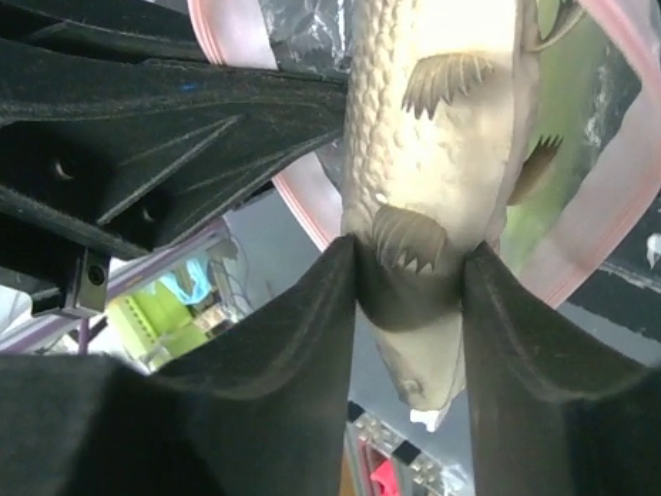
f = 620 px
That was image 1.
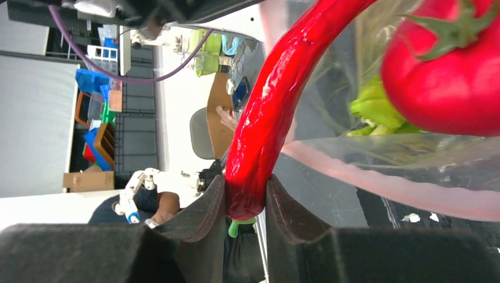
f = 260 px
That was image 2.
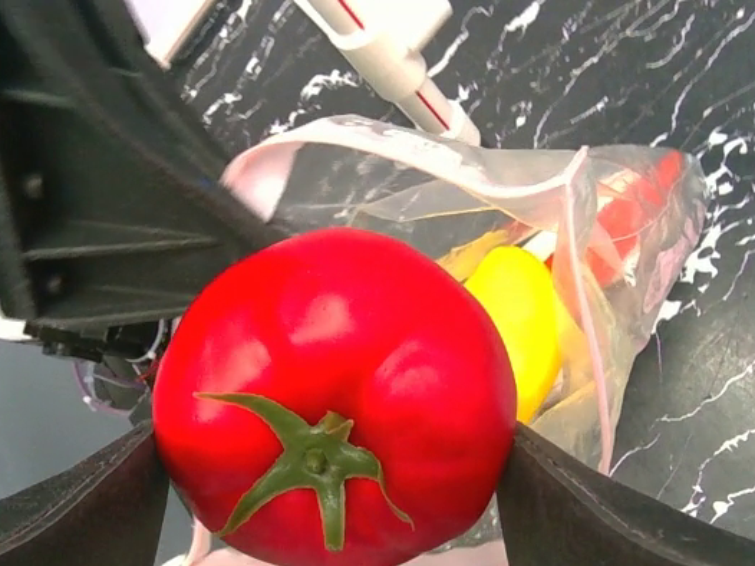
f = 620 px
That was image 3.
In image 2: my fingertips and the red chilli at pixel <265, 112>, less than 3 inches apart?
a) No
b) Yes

b) Yes

